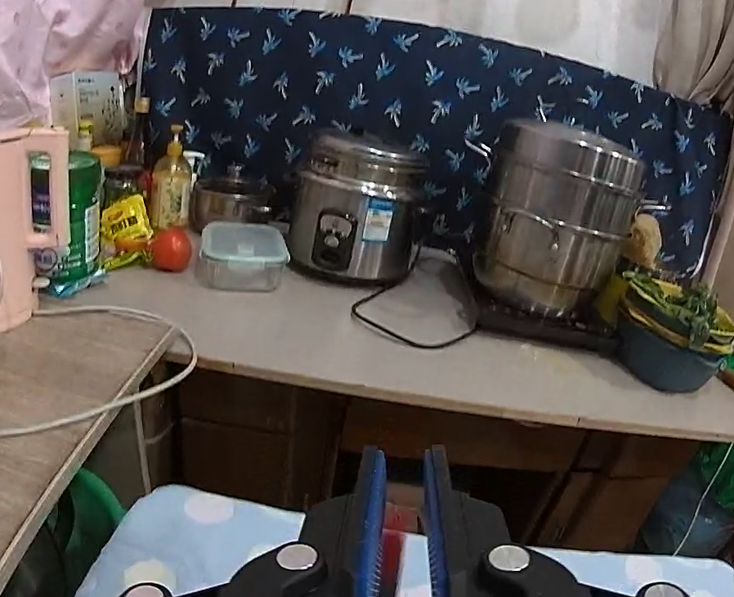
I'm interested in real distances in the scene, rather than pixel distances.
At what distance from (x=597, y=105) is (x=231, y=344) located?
955 mm

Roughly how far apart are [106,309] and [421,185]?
59.3 cm

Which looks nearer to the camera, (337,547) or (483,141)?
(337,547)

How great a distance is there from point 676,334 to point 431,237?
25.72 inches

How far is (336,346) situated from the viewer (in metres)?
0.717

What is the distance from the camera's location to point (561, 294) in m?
0.832

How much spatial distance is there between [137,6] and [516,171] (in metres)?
0.876

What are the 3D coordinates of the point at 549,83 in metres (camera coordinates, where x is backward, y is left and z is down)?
(-1.018, -0.405, -0.495)

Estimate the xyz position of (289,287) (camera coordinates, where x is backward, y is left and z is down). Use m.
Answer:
(-0.881, 0.136, -0.020)

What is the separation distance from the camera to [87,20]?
0.781 m

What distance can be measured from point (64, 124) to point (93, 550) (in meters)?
0.790

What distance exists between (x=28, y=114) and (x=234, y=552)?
0.822m

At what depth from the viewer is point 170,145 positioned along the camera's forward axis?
940mm

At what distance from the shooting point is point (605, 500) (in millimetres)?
868

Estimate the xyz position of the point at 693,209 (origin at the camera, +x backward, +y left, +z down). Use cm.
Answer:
(-100.6, -77.2, -22.5)

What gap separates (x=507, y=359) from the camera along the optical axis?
0.776 meters

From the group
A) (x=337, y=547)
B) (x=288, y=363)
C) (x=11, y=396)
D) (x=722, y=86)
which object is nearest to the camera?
(x=337, y=547)

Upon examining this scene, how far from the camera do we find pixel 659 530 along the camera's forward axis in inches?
37.49

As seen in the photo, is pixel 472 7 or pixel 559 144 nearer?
pixel 559 144

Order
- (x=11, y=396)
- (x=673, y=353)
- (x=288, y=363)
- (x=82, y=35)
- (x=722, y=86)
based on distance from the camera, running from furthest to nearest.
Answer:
(x=722, y=86) → (x=82, y=35) → (x=673, y=353) → (x=288, y=363) → (x=11, y=396)

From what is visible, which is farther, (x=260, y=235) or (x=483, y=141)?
(x=483, y=141)

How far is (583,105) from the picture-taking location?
103.1cm

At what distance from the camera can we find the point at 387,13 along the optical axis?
3.537ft
